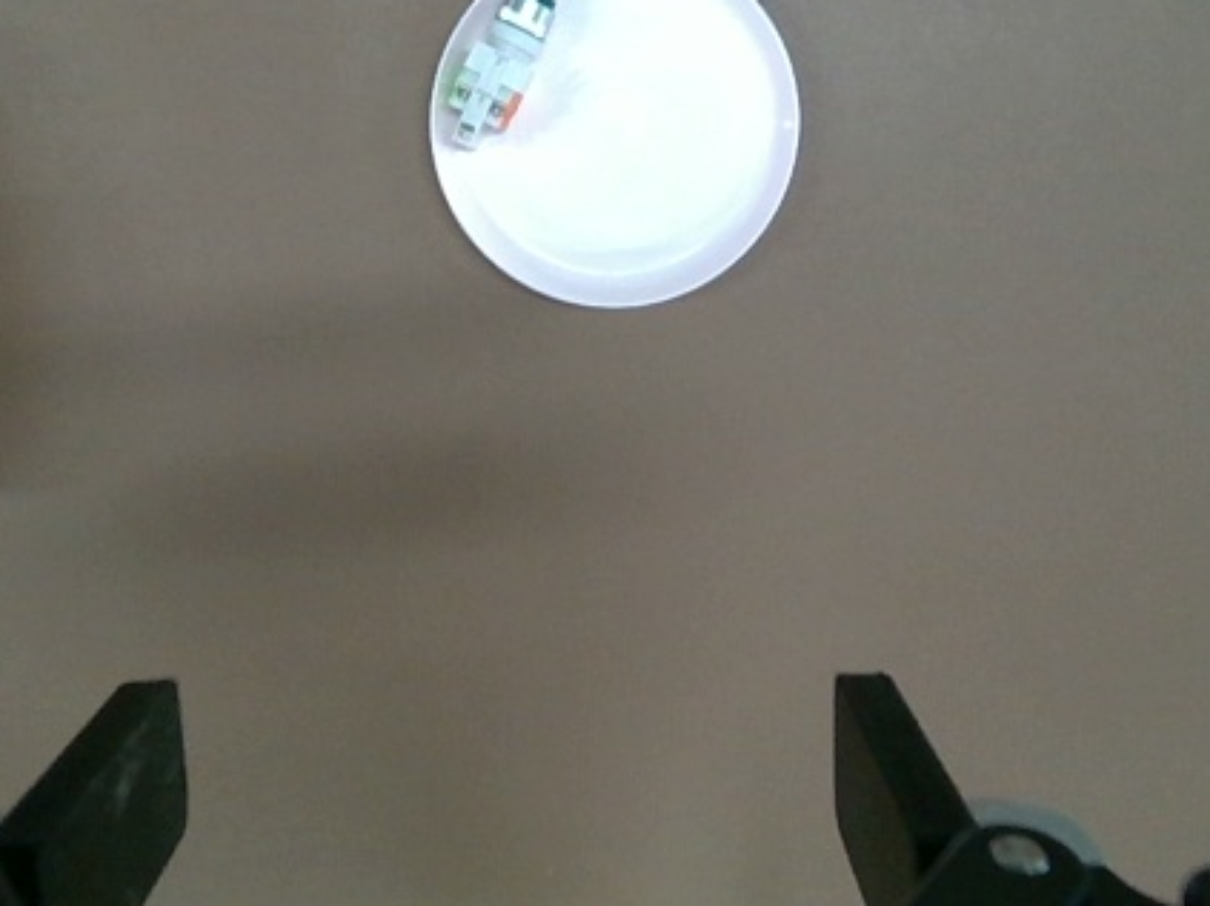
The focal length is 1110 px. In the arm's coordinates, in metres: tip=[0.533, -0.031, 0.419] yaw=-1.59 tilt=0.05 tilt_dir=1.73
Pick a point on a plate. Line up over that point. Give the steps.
Plate: at (659, 195)
Going straight down, the gripper lands at: (590, 309)
Error right in the picture ≈ 0.036 m
Error up in the picture ≈ 0.060 m
Picture right, in the arm's axes = (cos(yaw), sin(yaw)) = (cos(-1.59), sin(-1.59)) = (-0.019, -1.000)
Picture up, in the arm's axes = (-sin(yaw), cos(yaw)) = (1.000, -0.019)
Move = error right × picture right + error up × picture up = 0.036 × (-0.019, -1.000) + 0.060 × (1.000, -0.019) = (0.059, -0.037) m
Target = tip + move = (0.533, -0.031) + (0.059, -0.037) = (0.592, -0.068) m
Distance to move = √(0.059² + (-0.037)²) = 0.070 m
Lined up to begin with (within 0.02 m)? 0.070 ≥ 0.02, so no
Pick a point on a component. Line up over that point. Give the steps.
Component: at (502, 61)
Going straight down, the gripper lands at: (590, 309)
Error right in the picture ≈ -0.040 m
Error up in the picture ≈ 0.126 m
Picture right, in the arm's axes = (cos(yaw), sin(yaw)) = (cos(-1.59), sin(-1.59)) = (-0.019, -1.000)
Picture up, in the arm's axes = (-sin(yaw), cos(yaw)) = (1.000, -0.019)
Move = error right × picture right + error up × picture up = -0.040 × (-0.019, -1.000) + 0.126 × (1.000, -0.019) = (0.127, 0.038) m
Target = tip + move = (0.533, -0.031) + (0.127, 0.038) = (0.660, 0.007) m
Distance to move = √(0.127² + 0.038²) = 0.133 m
Lined up to begin with (within 0.02 m)? 0.133 ≥ 0.02, so no
